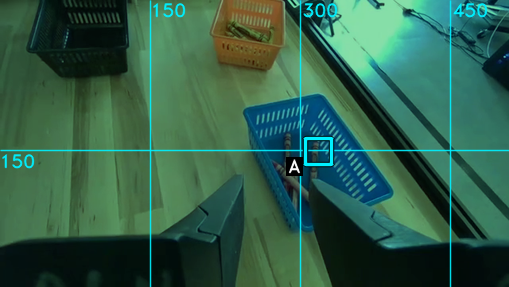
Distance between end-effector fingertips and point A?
Approx. 24.5 cm
